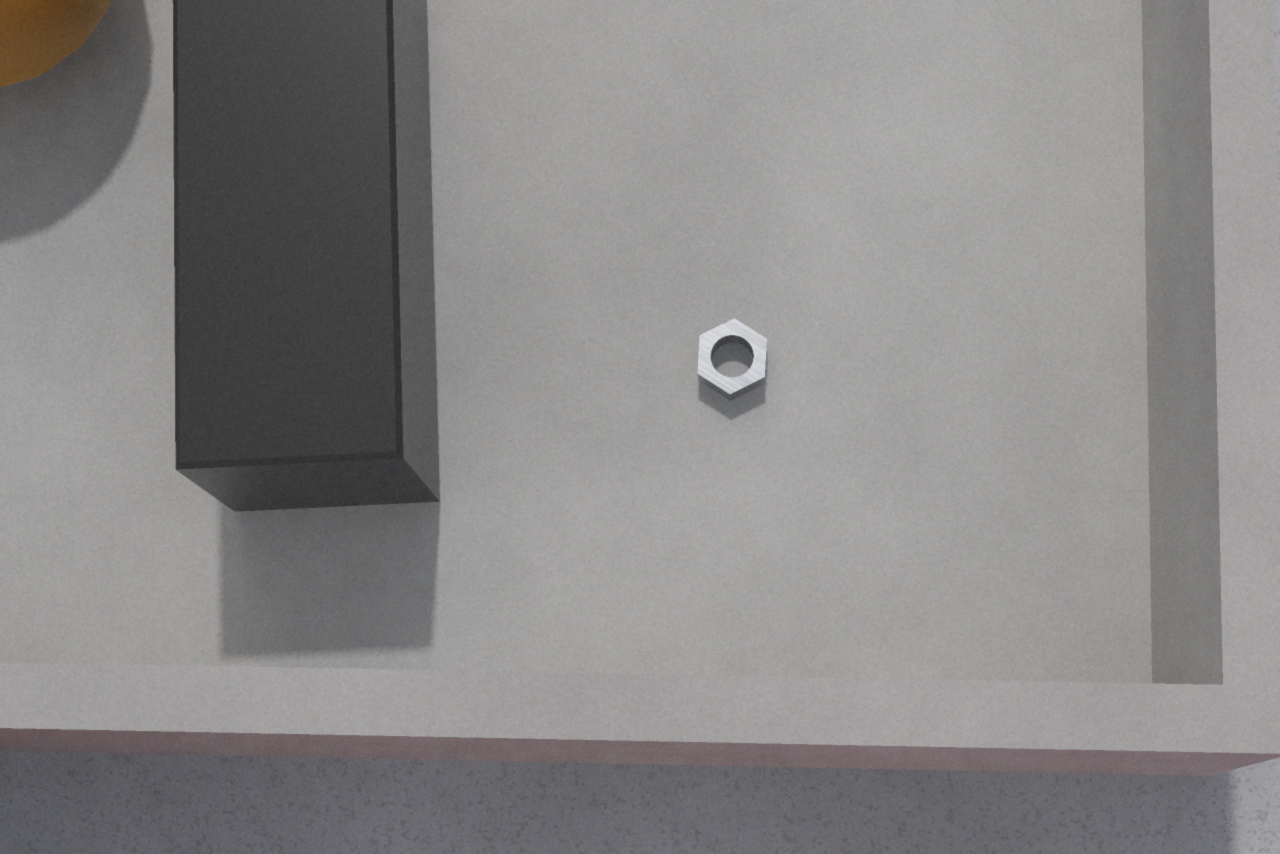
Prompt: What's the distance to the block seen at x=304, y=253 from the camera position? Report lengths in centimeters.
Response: I'd say 43.0 cm.

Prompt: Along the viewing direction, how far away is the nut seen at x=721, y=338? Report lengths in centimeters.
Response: The depth is 46.9 cm.

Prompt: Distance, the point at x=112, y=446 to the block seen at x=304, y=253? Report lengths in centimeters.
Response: ~7.3 cm

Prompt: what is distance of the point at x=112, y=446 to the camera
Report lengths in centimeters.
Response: 47.7 cm from the camera.

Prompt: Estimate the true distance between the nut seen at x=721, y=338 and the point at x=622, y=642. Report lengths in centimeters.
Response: roughly 6.1 cm

